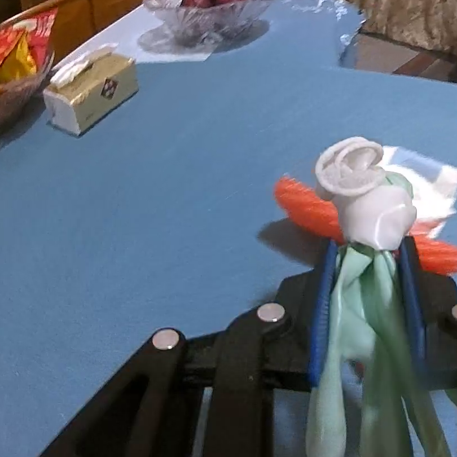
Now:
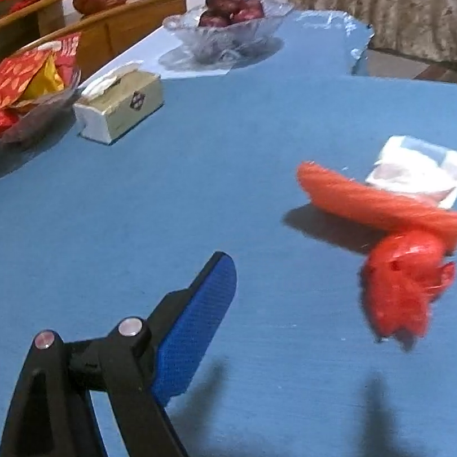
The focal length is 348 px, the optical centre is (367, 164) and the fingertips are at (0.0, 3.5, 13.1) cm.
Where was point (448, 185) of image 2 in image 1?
[443, 211]
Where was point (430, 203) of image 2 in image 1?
[422, 232]
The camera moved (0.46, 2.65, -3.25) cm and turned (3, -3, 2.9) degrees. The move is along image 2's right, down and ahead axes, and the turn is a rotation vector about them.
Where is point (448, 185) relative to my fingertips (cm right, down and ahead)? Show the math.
In image 1: (443, 211)
Lens distortion: small
With the camera's turn undone = (443, 211) rotated by (-3, 3, -2.9) degrees = (466, 226)
Parallax in y = 226 - 185 = 41 px
Pixels from centre = 226 - 164 = 62 px
Depth = (focal length * move down - pixels from centre * move ahead) / parallax = (348 * 2.65 - 62 * (-3.25)) / 41 = (922.2 - (-201.5)) / 41 = 1123.7 / 41 = 27.4 cm
Right of the camera ~ 6.5 cm
Down from the camera ~ 1.7 cm
Offset = (right, down, depth) - fingertips = (6.5, 1.7, 27.4) - (0.0, 3.5, 13.1) = (6.5, -1.8, 14.3) cm
Between the fingers? no
